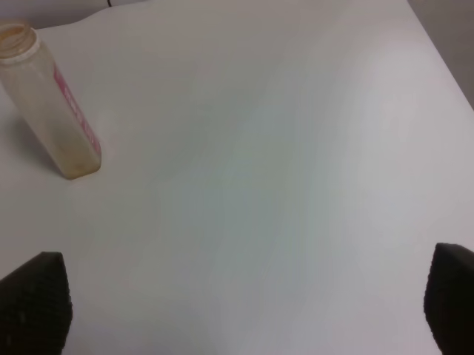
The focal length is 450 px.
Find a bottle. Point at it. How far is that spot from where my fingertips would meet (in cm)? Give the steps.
Where the fingertips would meet: at (247, 289), depth ≈ 12.0 cm
Bottle: at (52, 103), depth ≈ 36.2 cm
Ahead = object depth - fingertip depth = 36.2 - 12.0 = 24.2 cm
Right of the fingertips ≈ -15.0 cm
Down from the fingertips ≈ -8.9 cm
Straight-line distance = sqrt(ahead^2 + right^2 + down^2) = sqrt(24.2^2 + (-15.0)^2 + (-8.9)^2) = 29.8 cm
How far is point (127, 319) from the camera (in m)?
0.347
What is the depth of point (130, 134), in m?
0.469
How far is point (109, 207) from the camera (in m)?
0.413
